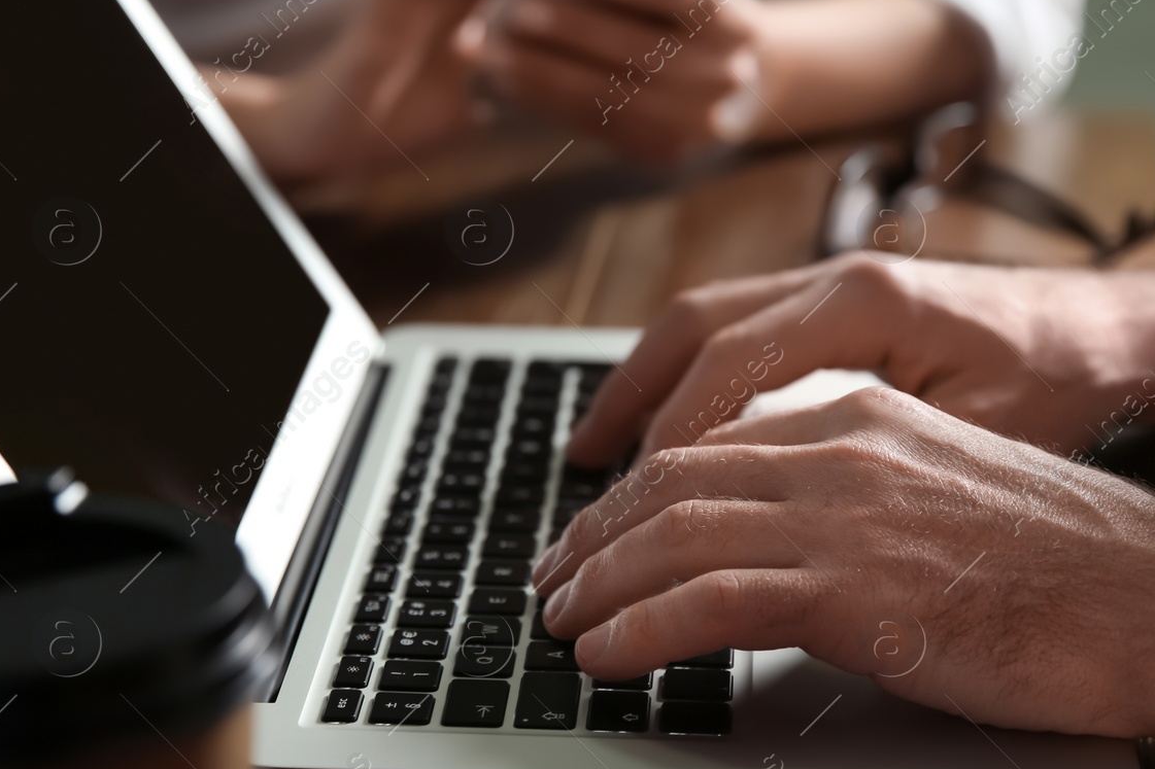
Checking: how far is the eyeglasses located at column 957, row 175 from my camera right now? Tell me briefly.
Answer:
Estimated at 815 mm.
